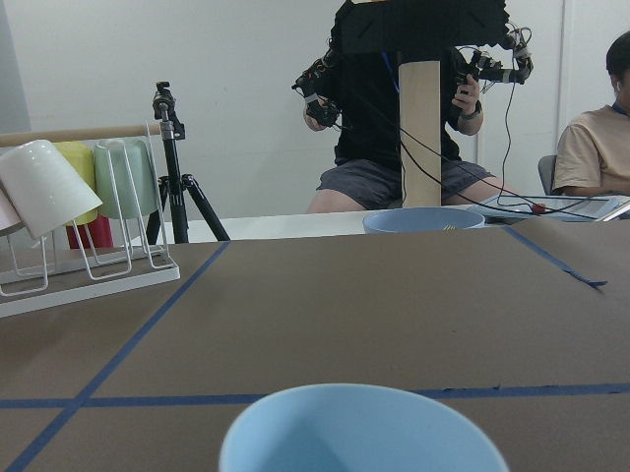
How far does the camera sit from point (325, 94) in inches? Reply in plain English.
Approximately 58.4 inches.
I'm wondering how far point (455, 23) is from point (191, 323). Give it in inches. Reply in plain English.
Close to 41.1 inches.
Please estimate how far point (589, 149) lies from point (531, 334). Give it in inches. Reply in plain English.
About 55.2 inches.
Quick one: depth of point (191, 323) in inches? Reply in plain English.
I'd say 16.0 inches.
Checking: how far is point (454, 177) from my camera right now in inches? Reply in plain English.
56.8 inches, roughly.
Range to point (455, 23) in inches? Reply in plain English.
It's 44.3 inches away.
